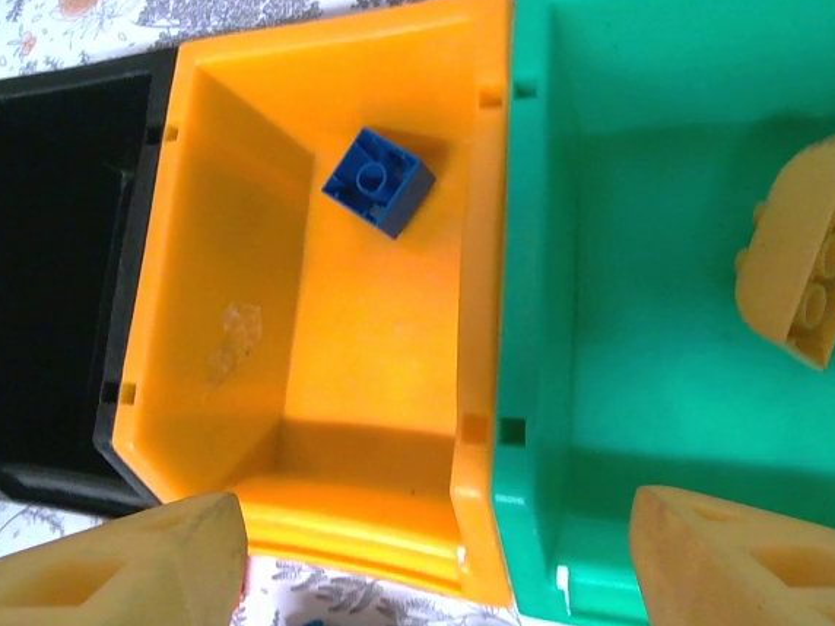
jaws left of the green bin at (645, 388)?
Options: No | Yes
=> Yes
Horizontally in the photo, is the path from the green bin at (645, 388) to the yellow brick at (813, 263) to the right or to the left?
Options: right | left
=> right
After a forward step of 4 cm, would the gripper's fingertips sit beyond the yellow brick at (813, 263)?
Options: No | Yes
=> No
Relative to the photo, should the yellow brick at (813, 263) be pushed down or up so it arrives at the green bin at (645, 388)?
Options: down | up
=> down
